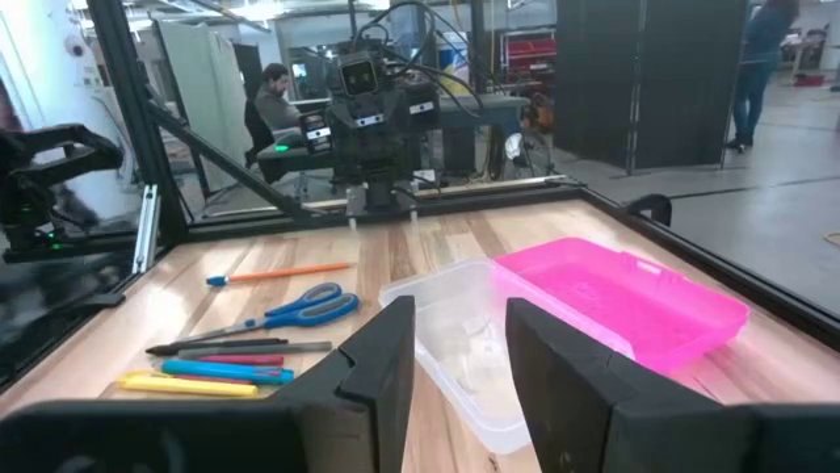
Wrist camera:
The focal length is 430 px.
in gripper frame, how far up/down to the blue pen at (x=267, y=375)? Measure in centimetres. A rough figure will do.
18cm down.
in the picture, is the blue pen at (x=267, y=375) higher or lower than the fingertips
Lower.
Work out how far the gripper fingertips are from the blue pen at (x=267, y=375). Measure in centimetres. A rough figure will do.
31cm.
